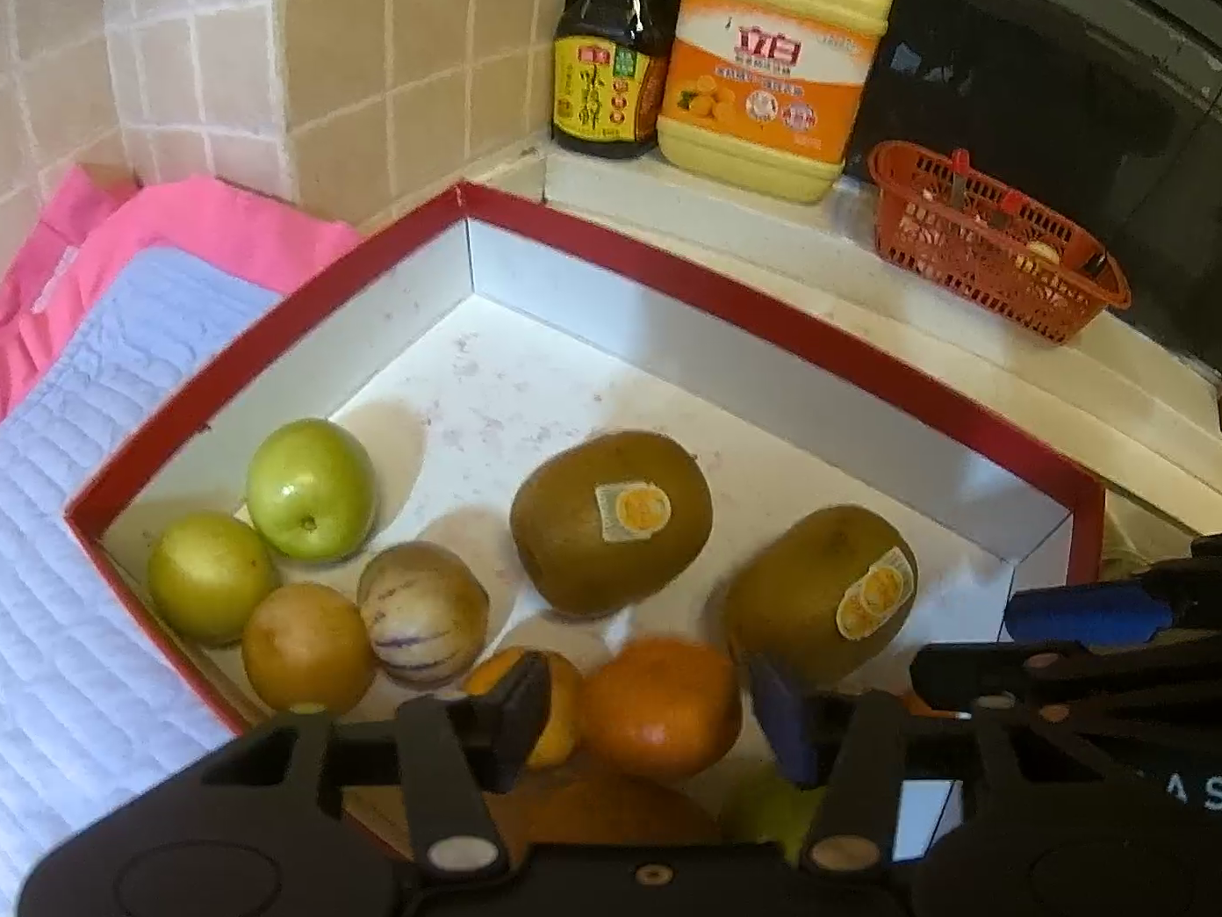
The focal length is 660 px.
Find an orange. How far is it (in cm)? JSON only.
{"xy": [662, 711], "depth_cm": 13.6}
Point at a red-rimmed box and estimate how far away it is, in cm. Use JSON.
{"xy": [497, 329], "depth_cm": 30.0}
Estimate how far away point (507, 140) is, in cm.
42.5
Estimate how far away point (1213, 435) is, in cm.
39.2
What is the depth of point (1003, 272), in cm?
38.1
